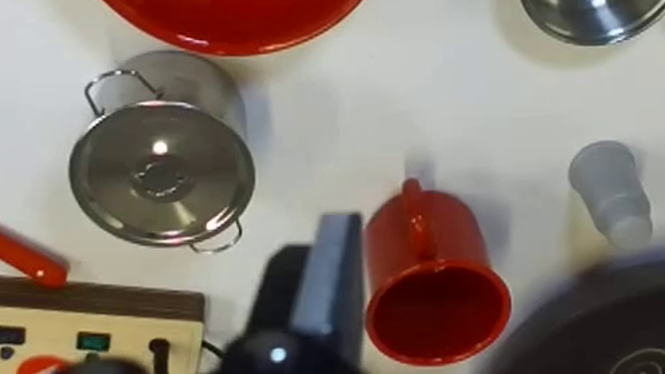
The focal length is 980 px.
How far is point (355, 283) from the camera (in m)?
0.143
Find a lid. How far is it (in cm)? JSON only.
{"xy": [159, 164], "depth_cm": 53.7}
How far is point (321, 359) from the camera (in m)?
0.115
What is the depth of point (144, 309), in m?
0.657
